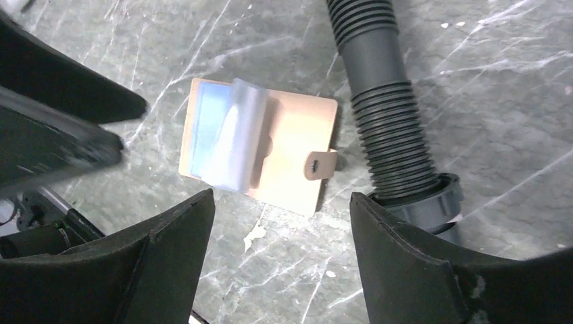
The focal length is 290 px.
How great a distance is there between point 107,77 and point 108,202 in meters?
0.16

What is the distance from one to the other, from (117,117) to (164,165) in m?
0.15

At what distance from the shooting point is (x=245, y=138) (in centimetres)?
25.1

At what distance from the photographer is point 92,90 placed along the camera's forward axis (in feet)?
0.60

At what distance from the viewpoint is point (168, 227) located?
96mm

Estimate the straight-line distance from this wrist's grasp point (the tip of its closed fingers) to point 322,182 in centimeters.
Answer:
11.6

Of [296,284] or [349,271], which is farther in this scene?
[296,284]

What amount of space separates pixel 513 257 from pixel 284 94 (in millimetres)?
224

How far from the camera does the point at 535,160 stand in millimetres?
206

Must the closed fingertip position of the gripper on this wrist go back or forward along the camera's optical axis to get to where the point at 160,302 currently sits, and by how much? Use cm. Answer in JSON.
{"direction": "back", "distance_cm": 5.9}

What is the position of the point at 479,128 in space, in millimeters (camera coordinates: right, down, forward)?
(141, -24, 218)

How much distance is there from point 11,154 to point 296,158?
0.20 meters

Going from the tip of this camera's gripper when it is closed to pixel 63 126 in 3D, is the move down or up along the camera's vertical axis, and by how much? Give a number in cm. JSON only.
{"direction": "up", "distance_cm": 3.1}

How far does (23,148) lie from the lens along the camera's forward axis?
4.01 inches

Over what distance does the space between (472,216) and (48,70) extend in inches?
11.92

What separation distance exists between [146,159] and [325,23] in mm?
249

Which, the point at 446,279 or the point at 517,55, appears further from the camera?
the point at 517,55

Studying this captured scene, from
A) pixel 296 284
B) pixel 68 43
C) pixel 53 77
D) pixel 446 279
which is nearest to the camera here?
pixel 446 279

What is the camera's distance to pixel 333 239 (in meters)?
0.27

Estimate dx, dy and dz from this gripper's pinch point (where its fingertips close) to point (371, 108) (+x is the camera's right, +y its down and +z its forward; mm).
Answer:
(61, -55, 52)

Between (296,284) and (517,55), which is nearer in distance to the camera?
(517,55)

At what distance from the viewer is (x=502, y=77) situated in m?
0.21

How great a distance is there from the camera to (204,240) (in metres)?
0.13

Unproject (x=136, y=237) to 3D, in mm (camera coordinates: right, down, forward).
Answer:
(-45, 22, 85)

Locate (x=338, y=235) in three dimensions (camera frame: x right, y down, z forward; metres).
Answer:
(0.042, 0.067, 0.263)

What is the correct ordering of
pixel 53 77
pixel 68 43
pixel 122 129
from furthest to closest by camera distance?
pixel 68 43 → pixel 122 129 → pixel 53 77

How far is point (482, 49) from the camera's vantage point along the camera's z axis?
21.4cm
